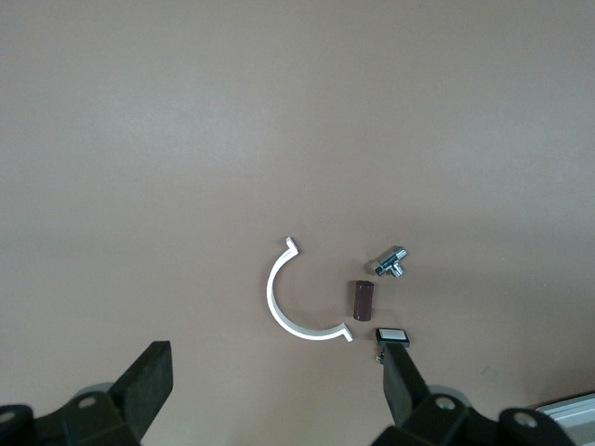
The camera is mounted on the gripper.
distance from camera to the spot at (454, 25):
21.1 in.
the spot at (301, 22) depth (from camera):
21.3 in.
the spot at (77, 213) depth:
23.5 in.
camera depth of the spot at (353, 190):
22.8 in.
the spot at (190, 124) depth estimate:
22.4 in.
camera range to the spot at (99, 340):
24.9 in.
